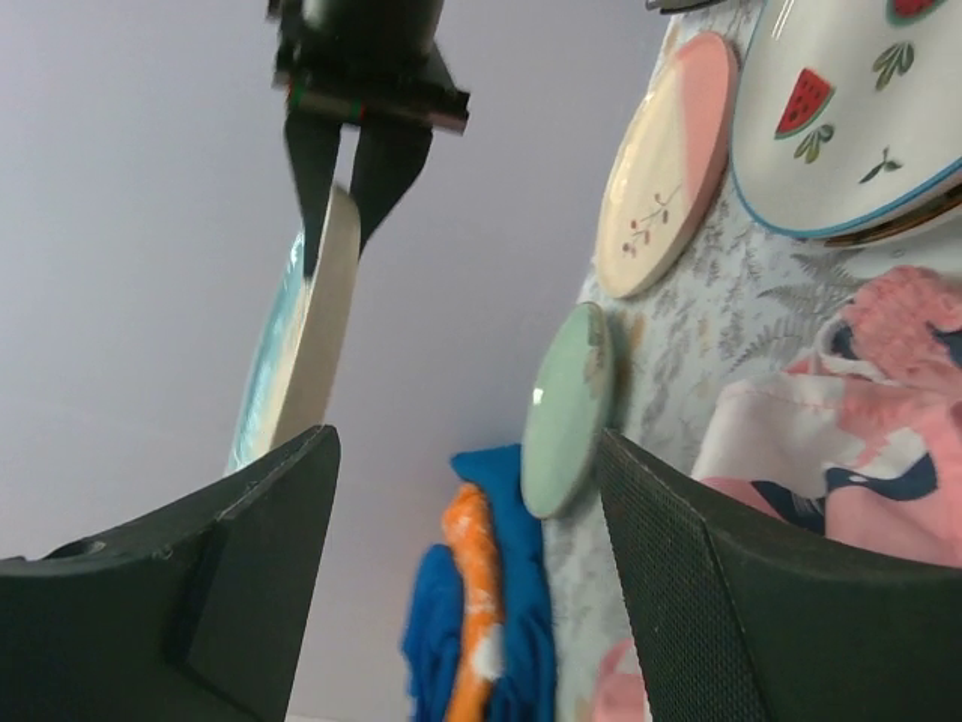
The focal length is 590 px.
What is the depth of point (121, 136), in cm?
59.2
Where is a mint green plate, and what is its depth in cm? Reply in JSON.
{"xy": [568, 408], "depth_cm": 54.4}
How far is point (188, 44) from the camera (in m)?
0.568
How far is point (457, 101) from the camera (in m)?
0.249
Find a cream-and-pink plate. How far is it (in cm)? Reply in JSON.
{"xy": [669, 158], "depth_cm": 45.8}
